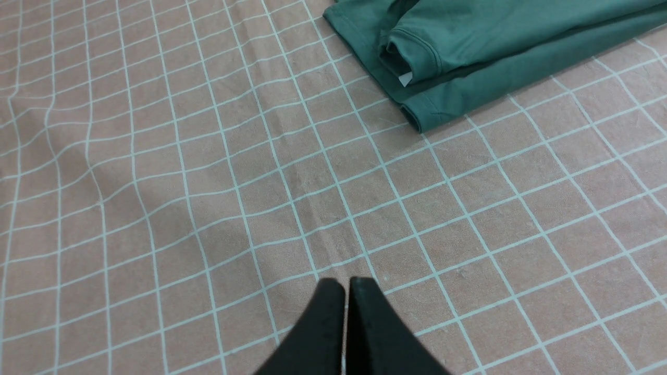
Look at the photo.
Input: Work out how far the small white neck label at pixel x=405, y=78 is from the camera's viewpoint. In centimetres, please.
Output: 46.7 cm
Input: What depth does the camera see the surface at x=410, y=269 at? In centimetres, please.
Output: 39.3 cm
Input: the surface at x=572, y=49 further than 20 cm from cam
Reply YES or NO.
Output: YES
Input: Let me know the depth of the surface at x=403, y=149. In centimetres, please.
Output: 45.2 cm
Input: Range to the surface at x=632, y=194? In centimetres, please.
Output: 39.9 cm
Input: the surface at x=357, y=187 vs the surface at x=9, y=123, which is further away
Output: the surface at x=9, y=123
